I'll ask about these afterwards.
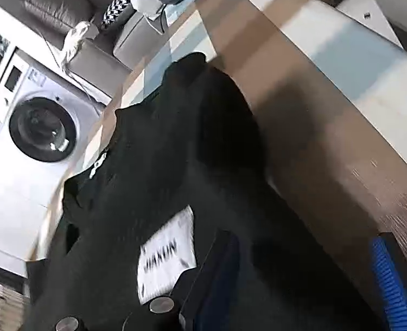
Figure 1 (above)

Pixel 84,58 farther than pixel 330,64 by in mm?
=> Pixel 84,58 sits deeper in the scene than pixel 330,64, by 1528 millimetres.
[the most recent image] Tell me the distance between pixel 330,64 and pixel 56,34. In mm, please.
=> Measured point to point, pixel 330,64 and pixel 56,34 are 2375 millimetres apart.
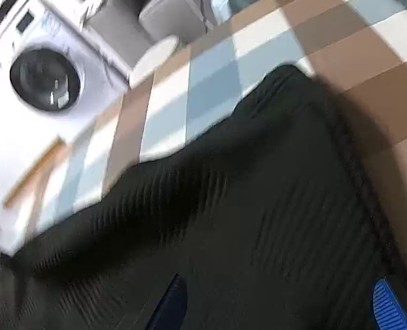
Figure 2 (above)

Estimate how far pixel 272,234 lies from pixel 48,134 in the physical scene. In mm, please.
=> In the real scene, pixel 48,134 and pixel 272,234 are separated by 2577 millimetres, point to point.
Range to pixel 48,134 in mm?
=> From the lens, pixel 48,134 is about 2388 millimetres away.
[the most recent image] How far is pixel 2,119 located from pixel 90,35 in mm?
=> A string stretched from pixel 2,119 to pixel 90,35 would measure 1022 millimetres.
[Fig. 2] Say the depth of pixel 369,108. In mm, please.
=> In camera coordinates, pixel 369,108 has a depth of 198 millimetres.
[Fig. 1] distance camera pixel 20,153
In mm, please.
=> The camera's distance to pixel 20,153 comes out to 2320 millimetres.
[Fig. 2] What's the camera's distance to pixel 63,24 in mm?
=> From the look of it, pixel 63,24 is 1876 millimetres from the camera.
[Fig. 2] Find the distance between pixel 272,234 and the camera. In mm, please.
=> Looking through the camera, pixel 272,234 is about 176 millimetres away.
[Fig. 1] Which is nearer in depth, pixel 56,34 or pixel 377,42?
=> Between pixel 56,34 and pixel 377,42, the one closer to the camera is pixel 377,42.
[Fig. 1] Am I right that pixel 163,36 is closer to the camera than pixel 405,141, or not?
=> no
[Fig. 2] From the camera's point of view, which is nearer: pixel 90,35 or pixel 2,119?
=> The nearer to the camera, of pixel 90,35 and pixel 2,119, is pixel 90,35.
